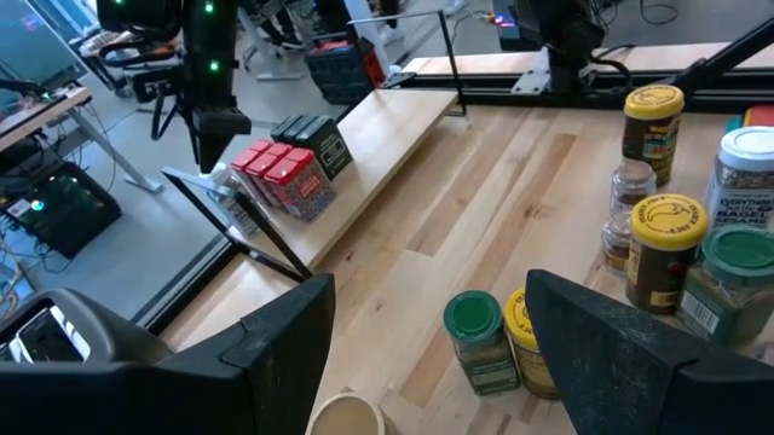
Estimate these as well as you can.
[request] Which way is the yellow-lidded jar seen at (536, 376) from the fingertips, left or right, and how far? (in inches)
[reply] About 4.1in right.
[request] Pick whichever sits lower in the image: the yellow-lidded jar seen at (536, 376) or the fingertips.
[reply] In the image, the yellow-lidded jar seen at (536, 376) appears lower than the fingertips.
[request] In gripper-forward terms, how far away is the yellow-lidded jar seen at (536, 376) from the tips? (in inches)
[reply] 5.9in or so.
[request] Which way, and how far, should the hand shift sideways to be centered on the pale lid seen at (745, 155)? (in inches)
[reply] Roughly 10.8in right for the pale lid seen at (745, 155).
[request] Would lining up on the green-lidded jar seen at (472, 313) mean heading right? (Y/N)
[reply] Y.
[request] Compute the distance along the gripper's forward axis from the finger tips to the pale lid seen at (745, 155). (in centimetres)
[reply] About 21.3cm, forward only.
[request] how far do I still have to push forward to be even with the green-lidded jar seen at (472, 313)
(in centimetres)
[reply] Around 15.8cm to go.
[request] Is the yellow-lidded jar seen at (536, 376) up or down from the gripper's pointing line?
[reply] In the gripper's own frame, the vertical direction toward the yellow-lidded jar seen at (536, 376) is down.
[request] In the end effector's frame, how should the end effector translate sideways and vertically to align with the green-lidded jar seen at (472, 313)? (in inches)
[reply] The sideways and vertical offset from the gripper's axis to the green-lidded jar seen at (472, 313) is 2.0in right and 4.4in down.
